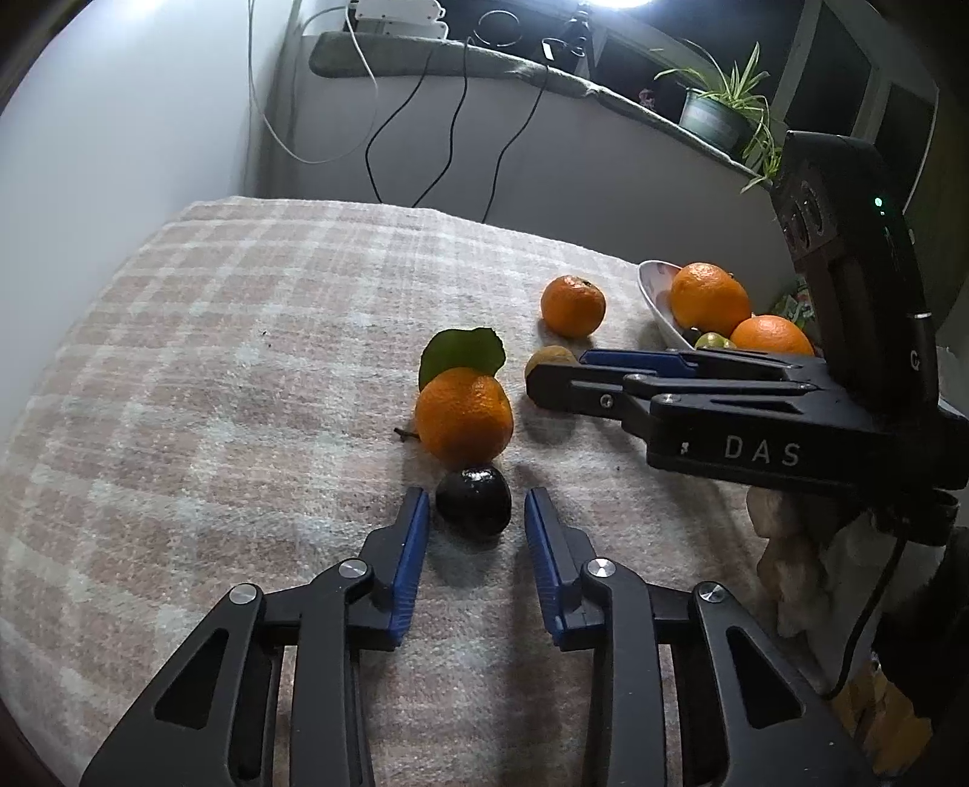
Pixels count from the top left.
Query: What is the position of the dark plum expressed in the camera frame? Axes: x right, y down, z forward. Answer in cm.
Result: (-0.1, 3.1, 11.3)
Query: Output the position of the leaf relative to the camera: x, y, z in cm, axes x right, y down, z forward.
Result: (-0.6, -1.9, 13.7)
